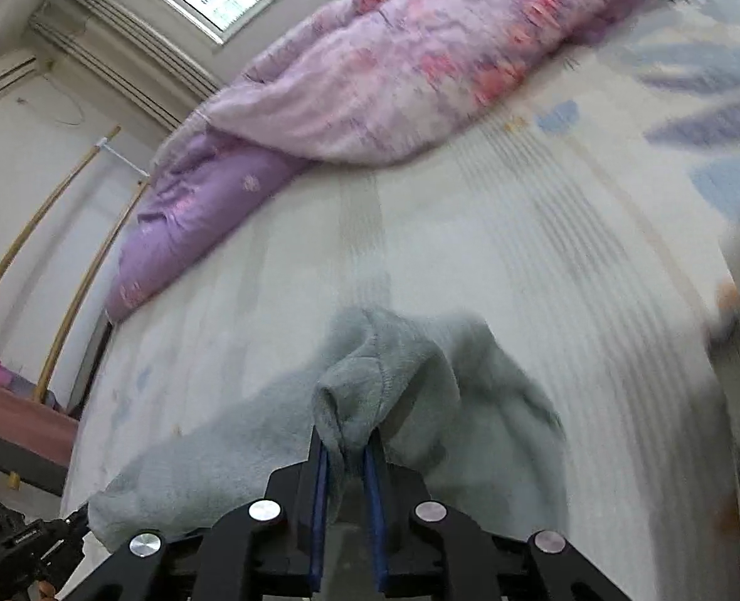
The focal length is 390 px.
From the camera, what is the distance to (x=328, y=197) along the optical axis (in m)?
0.614

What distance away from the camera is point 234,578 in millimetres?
50

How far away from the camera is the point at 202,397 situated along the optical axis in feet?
1.699

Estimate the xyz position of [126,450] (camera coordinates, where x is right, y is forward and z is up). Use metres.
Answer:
(-0.459, 0.585, -0.274)

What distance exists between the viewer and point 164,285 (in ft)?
2.885

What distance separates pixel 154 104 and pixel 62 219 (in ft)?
4.115

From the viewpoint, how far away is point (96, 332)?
1666mm

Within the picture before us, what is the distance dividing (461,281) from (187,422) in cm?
43.2

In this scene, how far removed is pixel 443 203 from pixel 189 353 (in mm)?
479

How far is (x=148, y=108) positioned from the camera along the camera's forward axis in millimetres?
2456

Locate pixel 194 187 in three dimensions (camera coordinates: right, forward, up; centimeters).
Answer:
(-46.5, 93.8, 31.7)

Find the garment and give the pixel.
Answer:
(391, 372)

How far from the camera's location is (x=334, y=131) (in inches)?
23.03

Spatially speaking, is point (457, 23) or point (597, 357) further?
point (457, 23)

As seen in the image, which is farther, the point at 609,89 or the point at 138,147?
the point at 138,147

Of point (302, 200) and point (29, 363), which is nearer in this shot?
point (302, 200)

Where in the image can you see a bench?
(2, 416)

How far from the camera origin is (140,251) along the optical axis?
935mm

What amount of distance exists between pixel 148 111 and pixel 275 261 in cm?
288.2
